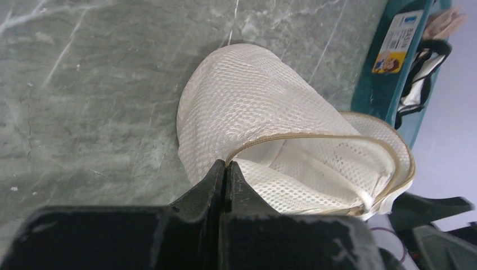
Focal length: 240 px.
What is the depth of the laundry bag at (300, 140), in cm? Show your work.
Physical size ~ 22.6 cm
Edges: (180, 100), (413, 178)
Size in the image = sqrt((413 - 180)**2 + (178 - 100)**2) = 246 px
Depth = focal length * physical size / size in the image = 240 * 22.6 / 246 = 22.0 cm
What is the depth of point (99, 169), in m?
0.188
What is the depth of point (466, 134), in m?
0.585
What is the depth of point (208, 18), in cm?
22.4
